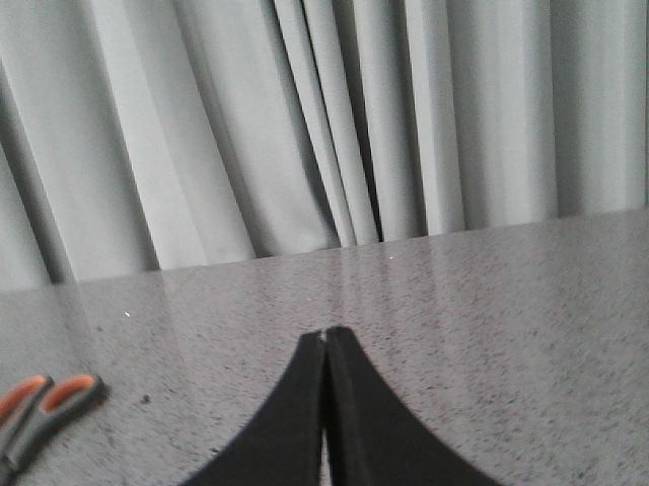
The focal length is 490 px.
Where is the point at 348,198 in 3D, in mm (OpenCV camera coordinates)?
(25, -43, 629)

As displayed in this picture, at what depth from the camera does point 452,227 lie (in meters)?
0.63

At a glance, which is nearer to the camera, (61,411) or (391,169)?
(61,411)

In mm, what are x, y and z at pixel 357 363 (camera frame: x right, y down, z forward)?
(5, 25, 93)

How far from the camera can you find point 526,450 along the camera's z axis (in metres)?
0.25

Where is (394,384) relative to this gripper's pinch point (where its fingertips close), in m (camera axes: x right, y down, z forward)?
(0.043, 0.067, 0.206)

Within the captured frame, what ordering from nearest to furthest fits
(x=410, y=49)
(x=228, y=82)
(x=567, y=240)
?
(x=567, y=240) → (x=410, y=49) → (x=228, y=82)

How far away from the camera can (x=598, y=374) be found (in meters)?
0.30

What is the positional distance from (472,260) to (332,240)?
0.22 meters

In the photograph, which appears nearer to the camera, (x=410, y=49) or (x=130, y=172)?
(x=410, y=49)

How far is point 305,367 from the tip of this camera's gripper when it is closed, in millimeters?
26

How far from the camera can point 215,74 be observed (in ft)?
2.05

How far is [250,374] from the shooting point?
0.37 m

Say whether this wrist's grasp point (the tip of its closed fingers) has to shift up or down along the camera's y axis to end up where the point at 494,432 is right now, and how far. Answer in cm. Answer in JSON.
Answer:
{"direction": "down", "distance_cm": 7.5}

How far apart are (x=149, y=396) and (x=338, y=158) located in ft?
1.18

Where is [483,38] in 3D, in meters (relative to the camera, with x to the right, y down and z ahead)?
(0.181, -0.227, 0.585)

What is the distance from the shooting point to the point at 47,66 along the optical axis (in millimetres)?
603

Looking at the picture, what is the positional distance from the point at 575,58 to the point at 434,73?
0.547ft

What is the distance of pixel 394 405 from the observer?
0.08m

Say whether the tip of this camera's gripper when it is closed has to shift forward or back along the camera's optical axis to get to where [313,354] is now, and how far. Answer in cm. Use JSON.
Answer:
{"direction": "back", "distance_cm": 2.0}

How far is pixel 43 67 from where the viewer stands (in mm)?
601

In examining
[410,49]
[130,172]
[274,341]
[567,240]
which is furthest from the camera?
[130,172]

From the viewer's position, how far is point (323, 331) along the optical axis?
0.39m

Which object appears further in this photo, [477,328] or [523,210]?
[523,210]

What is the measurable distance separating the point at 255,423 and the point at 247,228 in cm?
60.4

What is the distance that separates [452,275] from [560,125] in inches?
10.73

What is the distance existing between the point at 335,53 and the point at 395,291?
294 millimetres
